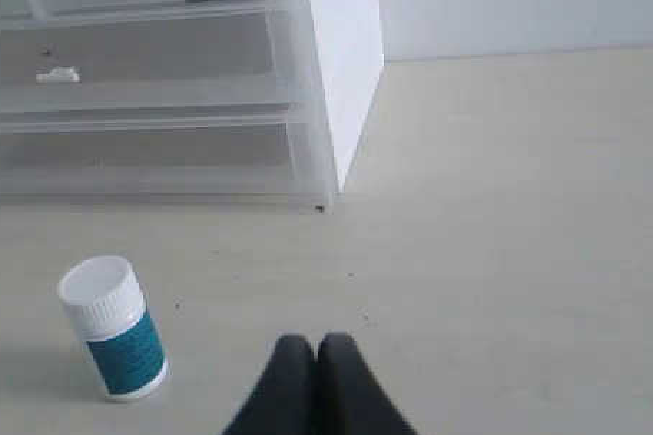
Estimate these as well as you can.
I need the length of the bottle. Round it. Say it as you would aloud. eight centimetres
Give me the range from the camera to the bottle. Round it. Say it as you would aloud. thirty-four centimetres
